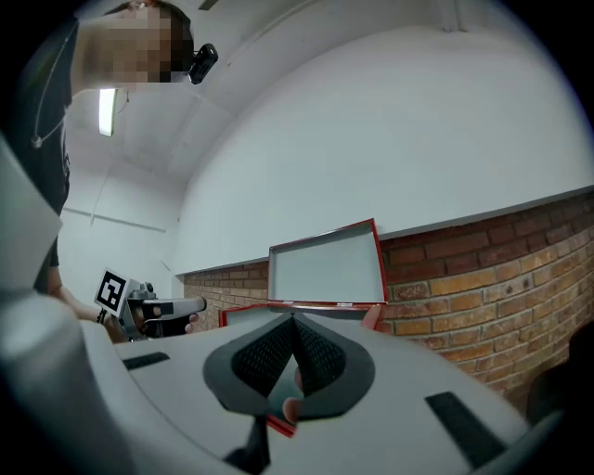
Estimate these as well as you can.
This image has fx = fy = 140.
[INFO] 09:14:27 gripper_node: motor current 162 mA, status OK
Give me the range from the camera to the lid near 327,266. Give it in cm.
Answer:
Around 38.4 cm
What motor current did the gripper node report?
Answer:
162 mA
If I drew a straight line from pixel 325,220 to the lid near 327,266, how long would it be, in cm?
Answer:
Around 15.0 cm
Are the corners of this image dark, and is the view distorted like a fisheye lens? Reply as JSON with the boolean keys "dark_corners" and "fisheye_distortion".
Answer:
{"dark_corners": true, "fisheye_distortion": true}
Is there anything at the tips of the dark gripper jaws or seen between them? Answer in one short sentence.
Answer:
A fingertip and a bit of something red show between and just below the jaws, but it isn't clear that they are gripping anything.
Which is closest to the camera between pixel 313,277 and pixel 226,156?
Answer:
Pixel 313,277
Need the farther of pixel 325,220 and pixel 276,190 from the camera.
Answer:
Pixel 276,190
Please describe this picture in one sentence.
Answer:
A wide-angle view from a gripper shows an open red-edged box in front of a brick and white wall, with a person in dark clothing on the left beside a device carrying a black-and-white square marker.
